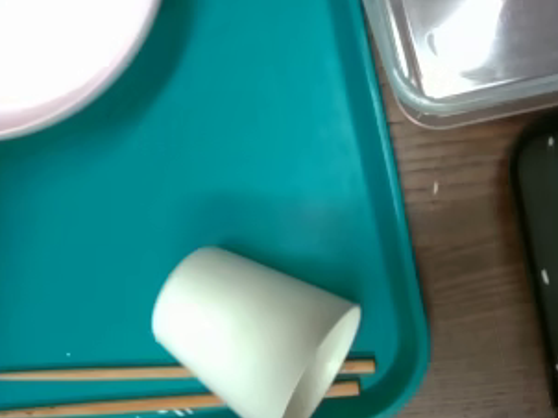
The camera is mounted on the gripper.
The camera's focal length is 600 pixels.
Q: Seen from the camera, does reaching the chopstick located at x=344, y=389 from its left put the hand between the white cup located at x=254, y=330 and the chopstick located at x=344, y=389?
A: yes
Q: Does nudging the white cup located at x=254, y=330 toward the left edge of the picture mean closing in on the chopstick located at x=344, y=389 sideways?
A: no
